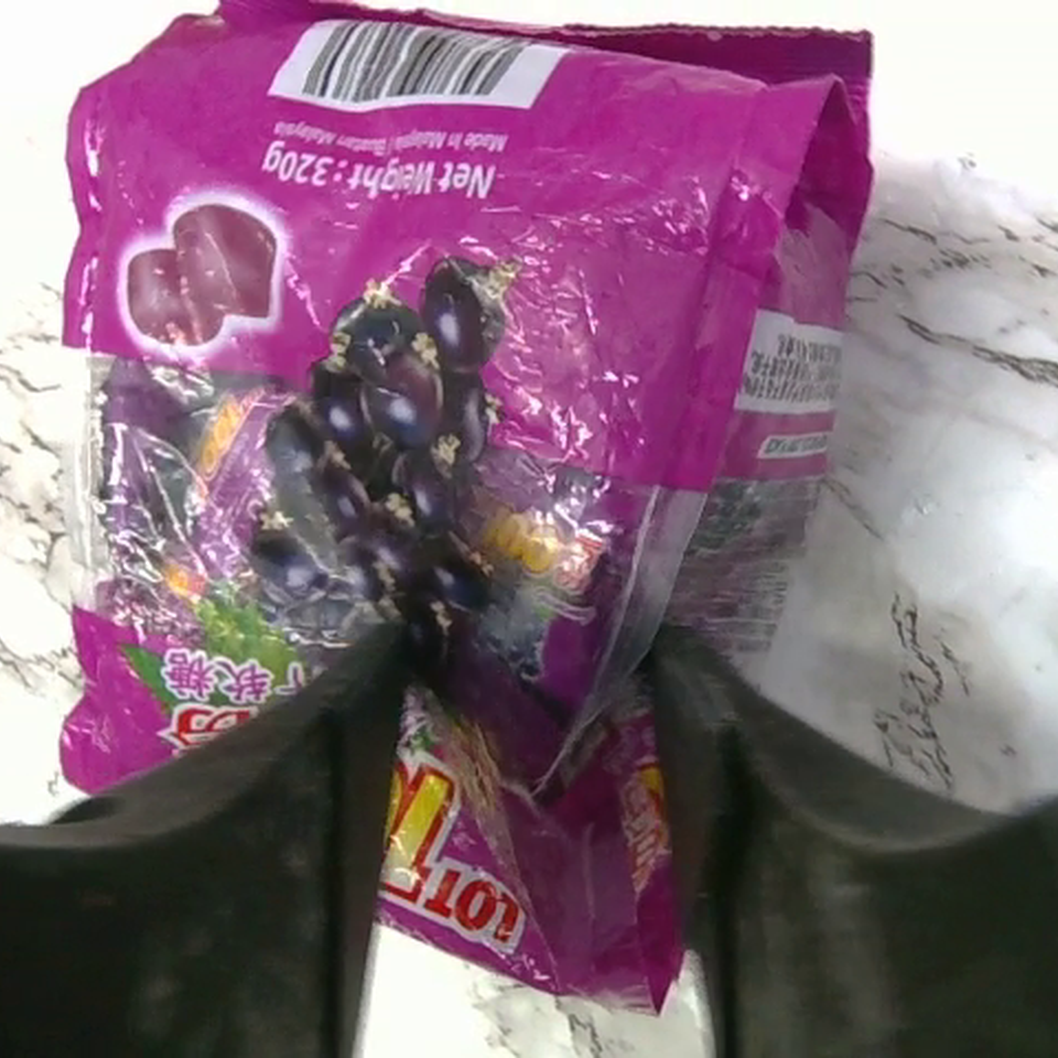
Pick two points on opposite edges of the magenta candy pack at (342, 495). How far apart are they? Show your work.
Real size ≈ 13.1 cm
Edge pixels: (77, 480), (799, 523)
Size in pixels = √((799 − 77)² + (523 − 480)²) = 723 px
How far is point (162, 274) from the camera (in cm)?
14.0
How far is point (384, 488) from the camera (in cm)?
13.1
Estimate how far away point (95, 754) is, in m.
0.173
